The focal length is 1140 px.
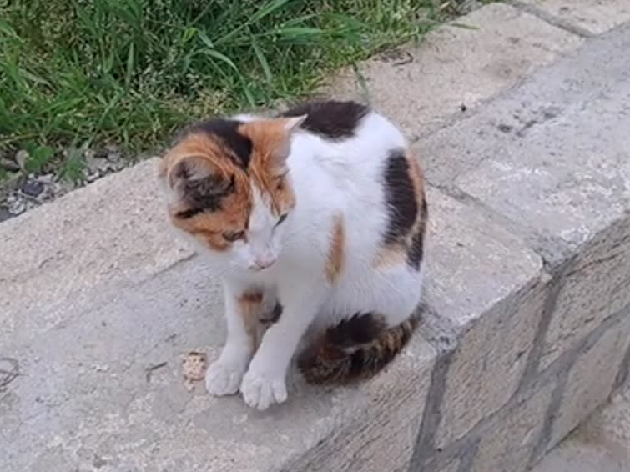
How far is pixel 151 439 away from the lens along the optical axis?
1410 millimetres

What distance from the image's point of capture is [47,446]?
4.54 ft

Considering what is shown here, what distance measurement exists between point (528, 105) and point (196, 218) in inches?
42.3

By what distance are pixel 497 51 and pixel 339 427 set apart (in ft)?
3.64

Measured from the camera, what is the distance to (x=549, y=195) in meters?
1.91

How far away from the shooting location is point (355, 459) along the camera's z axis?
61.6 inches

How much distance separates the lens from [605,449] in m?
2.28

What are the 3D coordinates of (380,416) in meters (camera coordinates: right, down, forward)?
(0.09, 0.25, 1.56)

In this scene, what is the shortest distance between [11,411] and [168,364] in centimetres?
22

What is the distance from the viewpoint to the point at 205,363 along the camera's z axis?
153 cm

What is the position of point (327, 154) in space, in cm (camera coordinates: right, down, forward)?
(2, -10, 140)

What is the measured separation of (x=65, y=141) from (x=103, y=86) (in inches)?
5.1

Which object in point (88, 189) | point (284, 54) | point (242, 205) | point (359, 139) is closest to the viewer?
point (242, 205)

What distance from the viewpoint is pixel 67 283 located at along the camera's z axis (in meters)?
1.64

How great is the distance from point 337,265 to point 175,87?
0.84m

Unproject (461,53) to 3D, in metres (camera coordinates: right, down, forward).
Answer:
(0.30, -0.37, 2.32)

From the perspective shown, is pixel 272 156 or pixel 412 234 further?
pixel 412 234

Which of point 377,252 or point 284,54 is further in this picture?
point 284,54

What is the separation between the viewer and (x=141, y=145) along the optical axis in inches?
78.9

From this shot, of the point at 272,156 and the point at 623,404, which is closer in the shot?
the point at 272,156

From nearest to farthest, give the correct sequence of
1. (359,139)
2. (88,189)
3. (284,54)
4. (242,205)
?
(242,205) < (359,139) < (88,189) < (284,54)

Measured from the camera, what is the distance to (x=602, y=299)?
2.04 meters

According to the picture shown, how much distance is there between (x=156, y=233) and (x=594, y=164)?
0.78m
